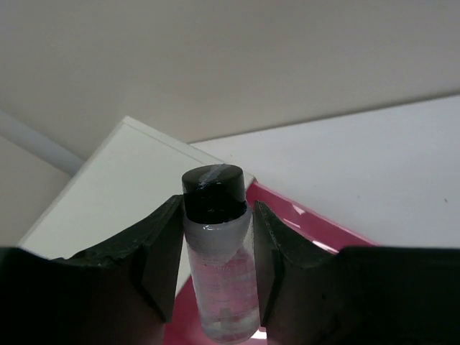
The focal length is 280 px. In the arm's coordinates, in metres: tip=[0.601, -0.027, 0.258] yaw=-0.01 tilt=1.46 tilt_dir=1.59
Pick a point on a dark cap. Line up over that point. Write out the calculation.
Dark cap: at (214, 192)
Going straight down, the gripper lands at: (218, 206)
Error right in the picture ≈ 0.008 m
Error up in the picture ≈ -0.009 m (as if seen from straight overhead; perspective puts the point's pixel above the landing spot)
Picture right, in the arm's axes = (cos(yaw), sin(yaw)) = (cos(-0.01), sin(-0.01)) = (1.000, -0.010)
Picture up, in the arm's axes = (-sin(yaw), cos(yaw)) = (0.010, 1.000)
Move = error right × picture right + error up × picture up = 0.008 × (1.000, -0.010) + (-0.009) × (0.010, 1.000) = (0.008, -0.009) m
Goal = tip + move = (0.601, -0.027) + (0.008, -0.009) = (0.609, -0.036) m
Length of the move = √(0.008² + (-0.009)²) = 0.012 m
Lined up before moving (within 0.02 m)? 0.012 < 0.02, so yes
